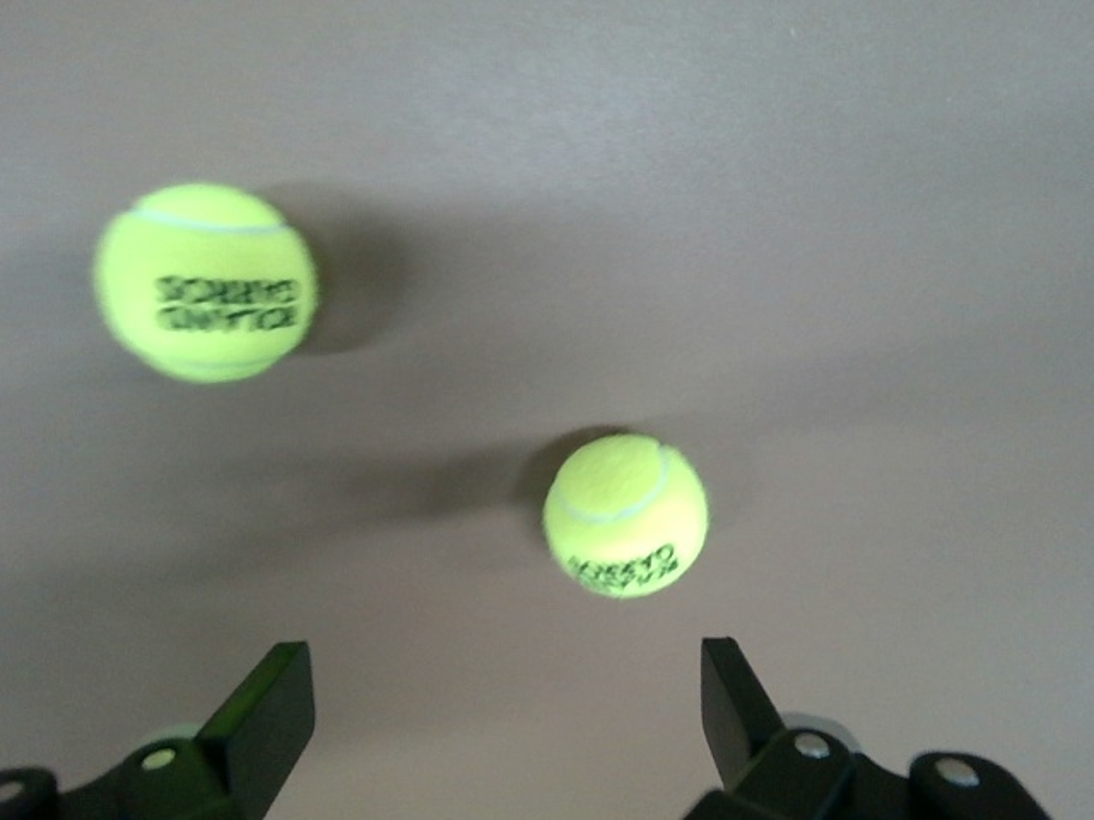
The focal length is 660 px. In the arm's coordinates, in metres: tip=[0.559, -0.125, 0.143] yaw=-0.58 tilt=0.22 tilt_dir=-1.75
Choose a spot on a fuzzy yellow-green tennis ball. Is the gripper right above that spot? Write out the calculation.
Fuzzy yellow-green tennis ball: at (207, 289)
Where the gripper would land: (496, 445)
Gap right in the picture ≈ -0.089 m
Gap up in the picture ≈ 0.081 m
Picture right, in the arm's axes = (cos(yaw), sin(yaw)) = (cos(-0.58), sin(-0.58)) = (0.836, -0.548)
Picture up, in the arm's axes = (-sin(yaw), cos(yaw)) = (0.548, 0.836)
Move = gap right × picture right + gap up × picture up = -0.089 × (0.836, -0.548) + 0.081 × (0.548, 0.836) = (-0.030, 0.116) m
Target = tip + move = (0.559, -0.125) + (-0.030, 0.116) = (0.529, -0.009) m
Distance to move = √((-0.030)² + 0.116²) = 0.120 m
Lined up (within 0.02 m)? 0.120 ≥ 0.02, so no
